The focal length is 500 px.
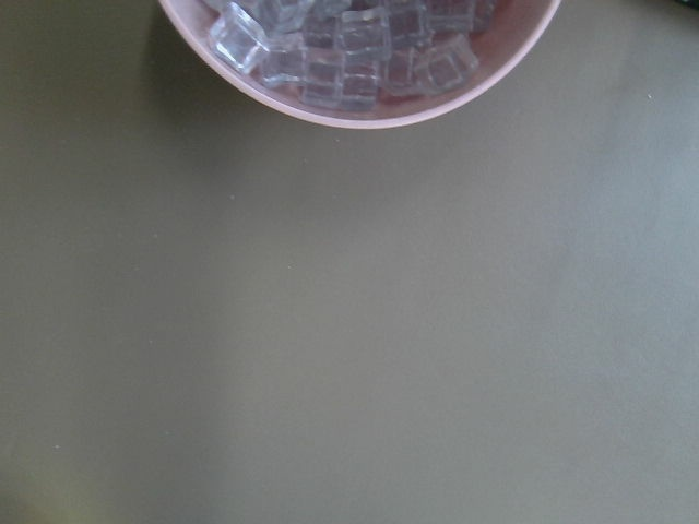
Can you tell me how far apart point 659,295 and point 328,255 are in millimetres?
236

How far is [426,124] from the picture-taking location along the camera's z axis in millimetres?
326

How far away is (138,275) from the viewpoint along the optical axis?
0.322m

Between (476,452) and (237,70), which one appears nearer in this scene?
(237,70)

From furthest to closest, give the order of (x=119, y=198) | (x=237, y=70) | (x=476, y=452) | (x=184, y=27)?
(x=476, y=452)
(x=119, y=198)
(x=237, y=70)
(x=184, y=27)

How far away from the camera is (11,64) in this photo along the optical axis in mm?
297

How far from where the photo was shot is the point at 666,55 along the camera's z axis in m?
0.334

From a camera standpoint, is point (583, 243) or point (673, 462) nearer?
point (583, 243)

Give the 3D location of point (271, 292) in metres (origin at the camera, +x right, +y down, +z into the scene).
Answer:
(-0.052, 0.021, 0.331)

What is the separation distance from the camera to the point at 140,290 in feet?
1.060

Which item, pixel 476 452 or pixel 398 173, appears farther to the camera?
pixel 476 452

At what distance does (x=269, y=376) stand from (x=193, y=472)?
8.4cm

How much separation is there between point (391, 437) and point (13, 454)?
0.251 meters

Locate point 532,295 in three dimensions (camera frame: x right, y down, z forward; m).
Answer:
(0.125, 0.024, 0.348)

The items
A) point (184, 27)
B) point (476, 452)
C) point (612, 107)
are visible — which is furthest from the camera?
point (476, 452)

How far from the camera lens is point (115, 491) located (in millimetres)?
340

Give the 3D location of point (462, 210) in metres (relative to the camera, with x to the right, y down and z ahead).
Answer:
(0.074, -0.033, 0.335)

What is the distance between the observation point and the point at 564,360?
358 mm

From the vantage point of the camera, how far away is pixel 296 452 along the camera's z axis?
13.71 inches

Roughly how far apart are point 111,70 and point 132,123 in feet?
0.108

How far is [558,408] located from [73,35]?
0.400 meters

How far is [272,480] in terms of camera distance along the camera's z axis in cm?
34.9

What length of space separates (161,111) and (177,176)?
0.040 meters
